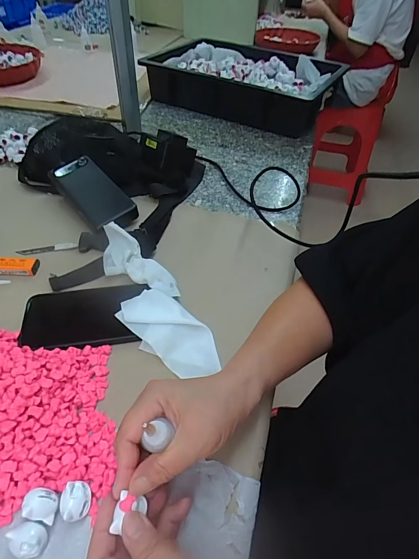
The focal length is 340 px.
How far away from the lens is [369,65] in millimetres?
1480

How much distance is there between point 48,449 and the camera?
0.280 m

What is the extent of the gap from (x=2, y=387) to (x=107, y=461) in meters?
0.111

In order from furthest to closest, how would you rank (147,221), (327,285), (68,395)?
(147,221), (327,285), (68,395)

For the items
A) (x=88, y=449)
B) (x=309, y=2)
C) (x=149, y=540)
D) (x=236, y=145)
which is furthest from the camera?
(x=309, y=2)

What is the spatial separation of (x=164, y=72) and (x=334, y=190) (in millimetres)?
1312

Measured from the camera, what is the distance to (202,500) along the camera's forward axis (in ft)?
0.891

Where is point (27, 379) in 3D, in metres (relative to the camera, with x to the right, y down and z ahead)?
(-0.164, 0.090, 0.305)

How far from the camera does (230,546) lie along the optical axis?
252 millimetres

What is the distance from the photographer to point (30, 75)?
929 mm

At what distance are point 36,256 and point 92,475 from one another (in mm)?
296

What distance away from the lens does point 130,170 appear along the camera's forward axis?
54.9 centimetres

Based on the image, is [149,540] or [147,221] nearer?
[149,540]

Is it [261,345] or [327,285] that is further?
[327,285]

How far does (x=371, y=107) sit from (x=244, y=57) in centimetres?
112.3

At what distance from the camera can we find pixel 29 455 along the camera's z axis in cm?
27.6

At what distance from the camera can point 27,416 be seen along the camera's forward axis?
11.39 inches

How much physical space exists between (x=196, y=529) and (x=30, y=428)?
6.23 inches

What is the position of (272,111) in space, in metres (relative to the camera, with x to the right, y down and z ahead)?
(0.139, -0.371, 0.746)

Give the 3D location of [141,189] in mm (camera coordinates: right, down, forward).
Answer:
(-113, -149, 561)

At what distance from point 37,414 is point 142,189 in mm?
379

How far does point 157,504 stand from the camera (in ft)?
0.804

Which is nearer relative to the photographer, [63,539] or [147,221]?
[63,539]
